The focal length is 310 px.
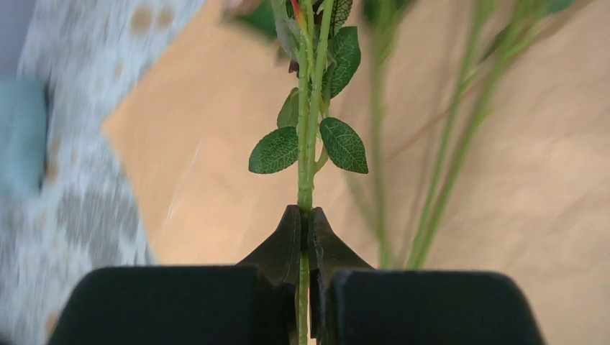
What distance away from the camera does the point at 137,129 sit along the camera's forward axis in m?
0.36

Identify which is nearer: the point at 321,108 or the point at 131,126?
the point at 321,108

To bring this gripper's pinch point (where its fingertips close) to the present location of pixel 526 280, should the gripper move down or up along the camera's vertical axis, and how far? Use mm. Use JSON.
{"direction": "down", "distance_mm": 54}

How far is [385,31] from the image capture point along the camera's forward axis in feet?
0.84

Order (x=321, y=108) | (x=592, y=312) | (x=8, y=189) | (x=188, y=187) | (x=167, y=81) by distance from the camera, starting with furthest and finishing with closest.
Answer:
(x=8, y=189)
(x=167, y=81)
(x=188, y=187)
(x=592, y=312)
(x=321, y=108)

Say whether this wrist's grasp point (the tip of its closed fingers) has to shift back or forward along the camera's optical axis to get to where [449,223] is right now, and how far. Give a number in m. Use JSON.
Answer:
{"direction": "forward", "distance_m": 0.082}

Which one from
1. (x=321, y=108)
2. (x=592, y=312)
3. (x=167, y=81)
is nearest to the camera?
(x=321, y=108)

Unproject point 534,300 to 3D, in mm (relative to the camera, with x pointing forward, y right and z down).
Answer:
(208, 153, 85)

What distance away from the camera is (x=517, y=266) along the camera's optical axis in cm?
21.4

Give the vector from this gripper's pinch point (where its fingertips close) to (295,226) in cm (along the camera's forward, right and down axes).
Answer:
(-3.4, -0.4, 0.0)

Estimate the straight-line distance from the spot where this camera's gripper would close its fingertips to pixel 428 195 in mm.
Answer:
129

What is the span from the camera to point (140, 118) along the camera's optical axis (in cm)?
36.3

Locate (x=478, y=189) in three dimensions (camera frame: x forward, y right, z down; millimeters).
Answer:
(227, 125, 10)

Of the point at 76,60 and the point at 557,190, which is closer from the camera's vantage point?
the point at 557,190

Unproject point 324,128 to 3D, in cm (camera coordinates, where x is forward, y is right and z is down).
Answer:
(14.3, 0.7, -2.2)

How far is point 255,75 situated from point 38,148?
1.114ft

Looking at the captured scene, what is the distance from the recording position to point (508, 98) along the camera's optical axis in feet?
0.73

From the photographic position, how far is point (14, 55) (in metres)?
0.50

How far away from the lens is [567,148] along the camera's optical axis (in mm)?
209

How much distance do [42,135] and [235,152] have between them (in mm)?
320

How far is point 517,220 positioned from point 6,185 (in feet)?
1.89

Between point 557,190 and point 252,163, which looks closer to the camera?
point 252,163

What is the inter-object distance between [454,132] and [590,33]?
106 millimetres

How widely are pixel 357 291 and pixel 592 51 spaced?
27.4 centimetres

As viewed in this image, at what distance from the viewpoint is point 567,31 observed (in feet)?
0.70

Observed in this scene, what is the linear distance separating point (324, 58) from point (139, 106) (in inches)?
12.33

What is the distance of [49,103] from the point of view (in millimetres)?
437
